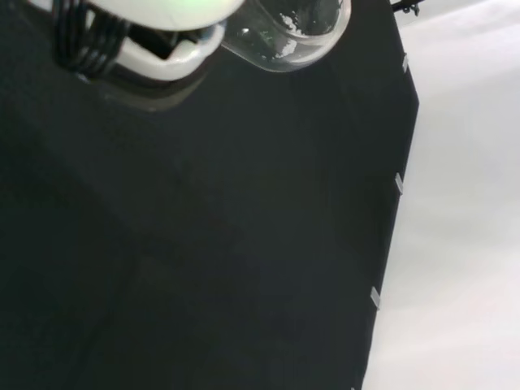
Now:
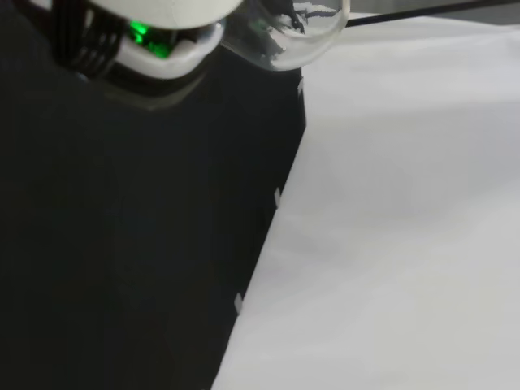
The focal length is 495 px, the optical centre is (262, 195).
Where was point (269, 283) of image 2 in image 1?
[405, 272]
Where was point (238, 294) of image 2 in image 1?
[373, 288]
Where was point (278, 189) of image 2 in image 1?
[398, 175]
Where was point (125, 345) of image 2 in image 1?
[265, 348]
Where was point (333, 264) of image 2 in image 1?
[474, 243]
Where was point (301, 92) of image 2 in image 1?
[406, 69]
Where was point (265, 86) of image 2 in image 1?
[365, 70]
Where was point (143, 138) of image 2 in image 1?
[247, 145]
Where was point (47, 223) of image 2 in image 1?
[171, 238]
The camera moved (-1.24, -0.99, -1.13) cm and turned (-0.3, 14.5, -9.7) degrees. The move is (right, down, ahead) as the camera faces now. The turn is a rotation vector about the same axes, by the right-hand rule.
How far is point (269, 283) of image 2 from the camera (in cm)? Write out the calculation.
Same point in image 1: (405, 272)
Lens distortion: small
Without the rotation = (405, 272) rotated by (0.3, -14.5, 9.7) degrees = (262, 278)
Parallax in x = 262 − 269 = -7 px, too small to triangulate
Depth ≈ 87.4 cm
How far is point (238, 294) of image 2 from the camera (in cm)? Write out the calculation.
Same point in image 1: (373, 288)
Lens distortion: small
Without the rotation = (373, 288) rotated by (0.3, -14.5, 9.7) degrees = (230, 290)
Parallax in x = 230 − 238 = -8 px, too small to triangulate
Depth ≈ 83.6 cm
